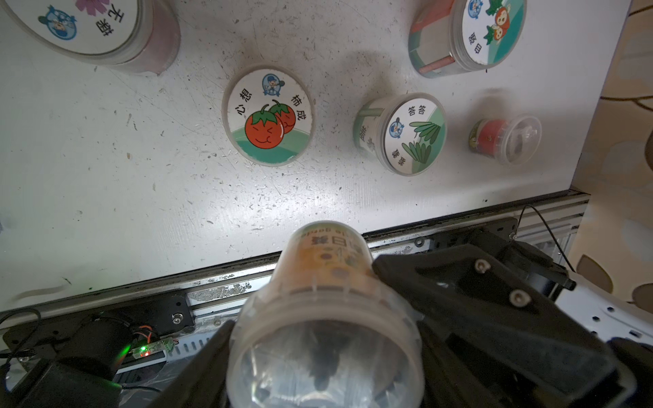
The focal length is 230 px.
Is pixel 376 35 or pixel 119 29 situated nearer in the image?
pixel 119 29

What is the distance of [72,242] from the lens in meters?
0.271

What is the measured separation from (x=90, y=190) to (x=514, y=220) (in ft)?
2.185

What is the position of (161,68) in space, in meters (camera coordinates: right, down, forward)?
(-0.165, -0.127, 0.229)

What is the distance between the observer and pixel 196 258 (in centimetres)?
31.7

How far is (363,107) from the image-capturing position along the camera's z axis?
297 mm

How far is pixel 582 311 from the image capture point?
28.5cm

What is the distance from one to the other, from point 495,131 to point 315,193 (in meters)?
0.271

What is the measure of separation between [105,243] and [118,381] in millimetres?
215

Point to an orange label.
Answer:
(328, 275)

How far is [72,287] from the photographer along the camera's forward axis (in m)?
0.287

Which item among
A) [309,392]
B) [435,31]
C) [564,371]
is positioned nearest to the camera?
[309,392]

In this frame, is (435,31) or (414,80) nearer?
(435,31)

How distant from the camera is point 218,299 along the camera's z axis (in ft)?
1.129

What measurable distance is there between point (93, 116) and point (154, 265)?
0.177 m

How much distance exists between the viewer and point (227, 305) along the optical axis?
35.0 centimetres

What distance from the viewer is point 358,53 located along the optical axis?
0.285 meters

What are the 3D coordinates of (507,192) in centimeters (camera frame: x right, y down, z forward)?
(34.7, -1.9, 43.4)
